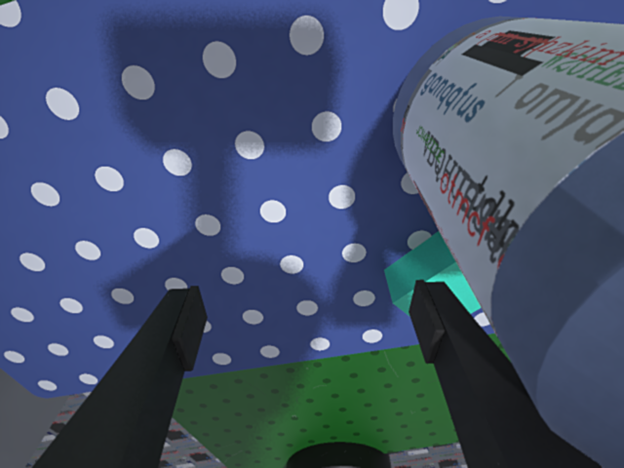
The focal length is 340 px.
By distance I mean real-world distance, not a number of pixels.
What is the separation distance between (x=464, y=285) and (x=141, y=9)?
0.157 meters

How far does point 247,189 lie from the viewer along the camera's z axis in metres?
0.146

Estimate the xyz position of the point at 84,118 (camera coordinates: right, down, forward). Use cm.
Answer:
(-8.7, -4.4, 13.0)

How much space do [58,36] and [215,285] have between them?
117 millimetres

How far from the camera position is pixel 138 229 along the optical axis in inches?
6.23

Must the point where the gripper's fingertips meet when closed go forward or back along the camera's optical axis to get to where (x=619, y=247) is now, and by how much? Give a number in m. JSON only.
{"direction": "back", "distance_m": 0.064}

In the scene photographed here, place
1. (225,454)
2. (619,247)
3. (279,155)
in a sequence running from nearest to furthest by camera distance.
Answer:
(619,247)
(279,155)
(225,454)

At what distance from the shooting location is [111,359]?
213mm

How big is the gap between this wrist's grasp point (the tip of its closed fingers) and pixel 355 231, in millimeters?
65

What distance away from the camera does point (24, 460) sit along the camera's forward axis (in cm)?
41.3

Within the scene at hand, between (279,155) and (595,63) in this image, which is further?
(279,155)

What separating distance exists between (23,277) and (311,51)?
0.180m

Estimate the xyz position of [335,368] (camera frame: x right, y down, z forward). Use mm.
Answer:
(15, 85, 217)

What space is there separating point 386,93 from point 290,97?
0.115 feet

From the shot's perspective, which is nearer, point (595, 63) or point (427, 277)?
point (595, 63)

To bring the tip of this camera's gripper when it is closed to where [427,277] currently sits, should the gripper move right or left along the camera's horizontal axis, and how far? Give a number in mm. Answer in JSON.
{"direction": "right", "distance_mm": 50}

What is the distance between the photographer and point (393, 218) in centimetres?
15.4

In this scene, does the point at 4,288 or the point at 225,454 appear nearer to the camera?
the point at 4,288

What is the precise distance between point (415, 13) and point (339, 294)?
0.415 ft

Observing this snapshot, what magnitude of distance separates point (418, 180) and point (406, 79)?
0.145 ft

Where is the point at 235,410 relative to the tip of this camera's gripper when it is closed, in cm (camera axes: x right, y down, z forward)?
(-5.4, 10.8, 14.5)

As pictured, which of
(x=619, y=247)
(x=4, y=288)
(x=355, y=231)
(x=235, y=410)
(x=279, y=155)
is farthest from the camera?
(x=235, y=410)

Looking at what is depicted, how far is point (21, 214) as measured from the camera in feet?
0.506

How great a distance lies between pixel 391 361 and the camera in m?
0.212

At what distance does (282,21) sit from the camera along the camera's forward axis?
0.112 m

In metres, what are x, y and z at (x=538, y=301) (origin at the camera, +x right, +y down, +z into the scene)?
(0.030, 0.009, 0.045)

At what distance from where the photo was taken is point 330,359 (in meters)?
0.212
